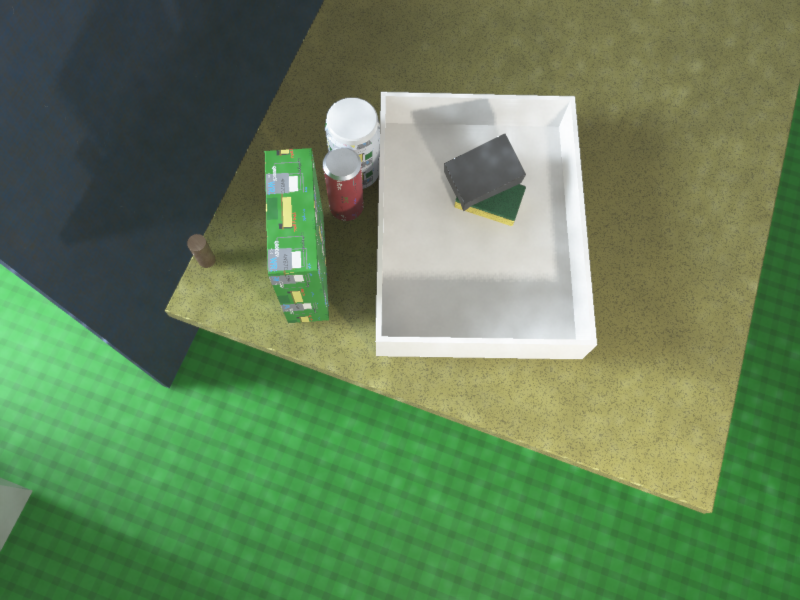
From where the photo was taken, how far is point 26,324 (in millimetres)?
1969

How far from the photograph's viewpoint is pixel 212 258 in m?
1.040

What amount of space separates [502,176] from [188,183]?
0.861 meters

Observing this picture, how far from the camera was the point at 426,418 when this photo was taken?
6.259 feet

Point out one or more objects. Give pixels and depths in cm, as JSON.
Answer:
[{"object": "box", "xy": [296, 235], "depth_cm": 86.0}, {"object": "can", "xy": [344, 183], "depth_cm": 96.9}]

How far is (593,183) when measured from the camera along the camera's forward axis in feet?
3.667

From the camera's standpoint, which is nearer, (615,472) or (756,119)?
(615,472)

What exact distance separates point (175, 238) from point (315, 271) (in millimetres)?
897

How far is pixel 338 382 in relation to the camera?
193.5 cm

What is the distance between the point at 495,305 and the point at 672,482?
0.346m

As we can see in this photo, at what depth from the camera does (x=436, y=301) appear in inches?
40.95

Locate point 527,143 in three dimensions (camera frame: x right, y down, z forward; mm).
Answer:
(207, -255, 1136)

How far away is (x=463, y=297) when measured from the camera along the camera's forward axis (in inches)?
41.07

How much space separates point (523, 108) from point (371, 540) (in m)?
1.185

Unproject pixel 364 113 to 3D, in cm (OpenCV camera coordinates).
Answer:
(-5.0, -26.3, 98.5)

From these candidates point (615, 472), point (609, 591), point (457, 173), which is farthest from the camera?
point (609, 591)

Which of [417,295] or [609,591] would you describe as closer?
[417,295]

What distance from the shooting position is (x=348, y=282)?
1.050m
